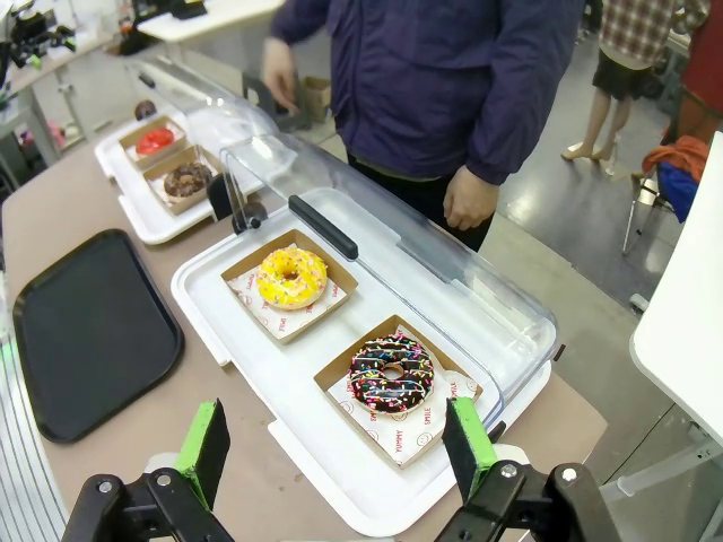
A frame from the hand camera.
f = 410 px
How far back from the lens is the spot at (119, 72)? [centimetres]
284.1 centimetres

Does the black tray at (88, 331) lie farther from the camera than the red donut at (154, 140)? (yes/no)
no

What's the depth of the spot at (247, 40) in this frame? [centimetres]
283.4 centimetres

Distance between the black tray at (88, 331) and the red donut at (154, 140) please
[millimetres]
451 millimetres

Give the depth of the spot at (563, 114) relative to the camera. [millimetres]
2568 millimetres

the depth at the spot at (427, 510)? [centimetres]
37.1 centimetres

